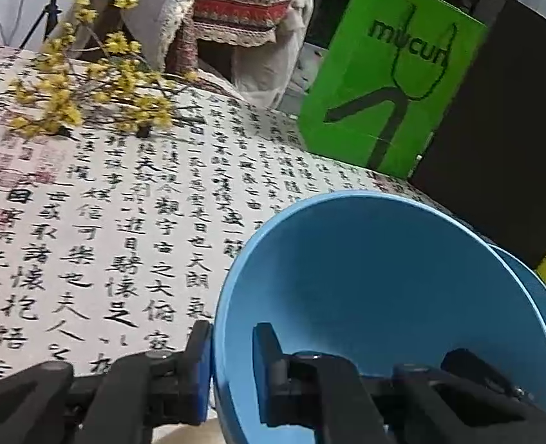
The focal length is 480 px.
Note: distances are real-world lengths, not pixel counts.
As the crow flies, the point at <352, 155> to the point at <411, 157> is 0.10 m.
The camera is separated from the point at <273, 165> by 0.62 m.
The distance of the point at <351, 122> from the point at <87, 265> is about 0.43 m.
The point at <343, 423> and the point at <200, 142> are 0.55 m apart.
Measured from the camera, the point at <411, 157> is 0.72 m away.
The point at <200, 142> sits 0.60 m from the camera.
From the camera's viewpoint, the closer of the point at <352, 155> and the point at <87, 265> is the point at <87, 265>.
